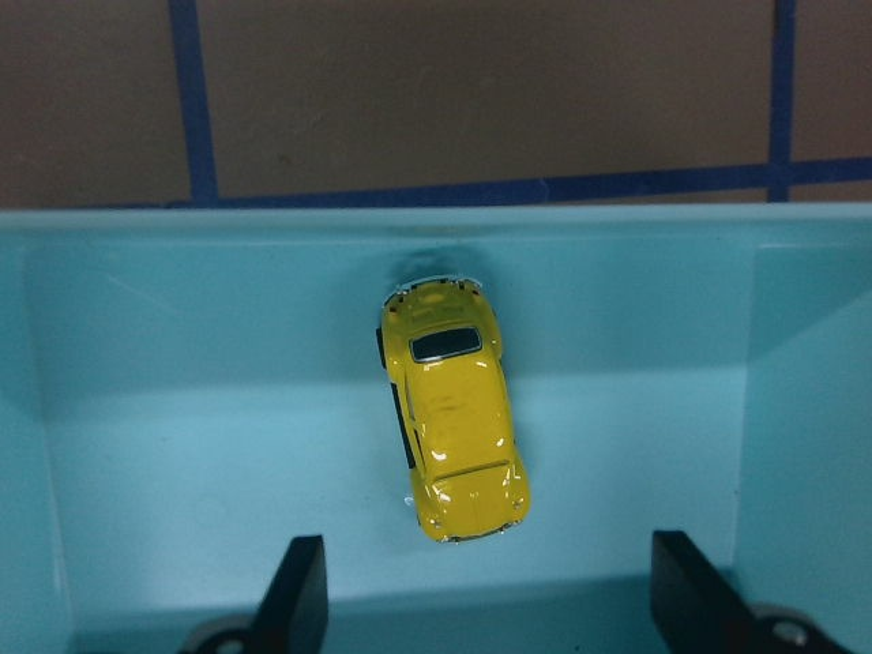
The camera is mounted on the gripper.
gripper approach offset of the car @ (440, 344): 60 millimeters.
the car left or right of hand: Left.
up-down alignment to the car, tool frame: Up 46 millimeters.
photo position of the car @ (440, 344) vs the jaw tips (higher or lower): Higher.
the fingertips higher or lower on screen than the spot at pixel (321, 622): Higher.
